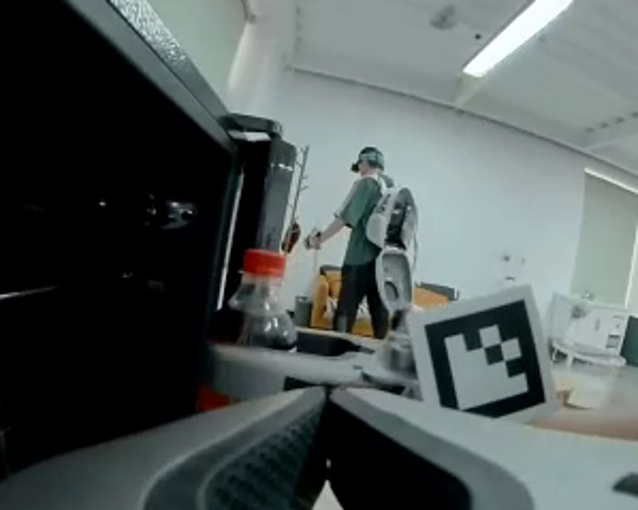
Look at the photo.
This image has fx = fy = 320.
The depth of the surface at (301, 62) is 3343 mm.
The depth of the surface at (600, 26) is 1667 mm.
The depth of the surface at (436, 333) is 145 mm.
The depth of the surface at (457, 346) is 142 mm.
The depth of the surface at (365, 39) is 2851 mm.
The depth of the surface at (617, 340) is 3203 mm.
